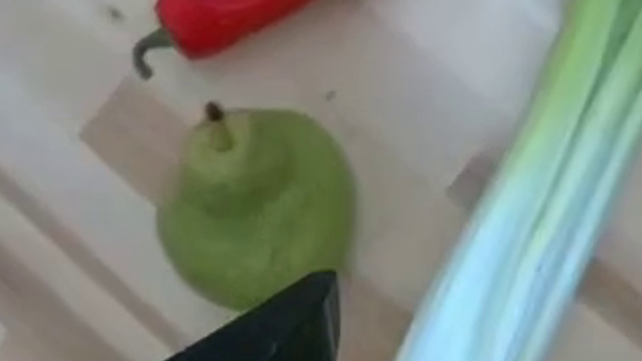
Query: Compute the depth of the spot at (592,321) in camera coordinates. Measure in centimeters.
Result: 27.5 cm.
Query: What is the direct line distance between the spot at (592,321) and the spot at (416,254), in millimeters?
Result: Around 83 mm.
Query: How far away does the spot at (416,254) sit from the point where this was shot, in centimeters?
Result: Close to 29.5 cm.
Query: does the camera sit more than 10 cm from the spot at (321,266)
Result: Yes
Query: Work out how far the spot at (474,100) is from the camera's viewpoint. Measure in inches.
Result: The camera is 11.7 in from the spot at (474,100).
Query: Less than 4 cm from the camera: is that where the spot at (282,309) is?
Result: No
